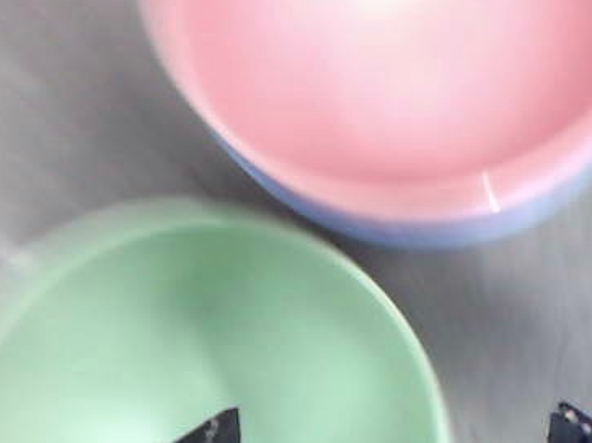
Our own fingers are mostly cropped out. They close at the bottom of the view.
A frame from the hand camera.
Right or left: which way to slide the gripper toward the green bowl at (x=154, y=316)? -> Confirmed: left.
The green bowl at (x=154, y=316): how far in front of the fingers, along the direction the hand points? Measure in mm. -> Approx. 125 millimeters.
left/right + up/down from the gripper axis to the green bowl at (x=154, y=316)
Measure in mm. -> Shift 86 millimeters left and 31 millimeters down.
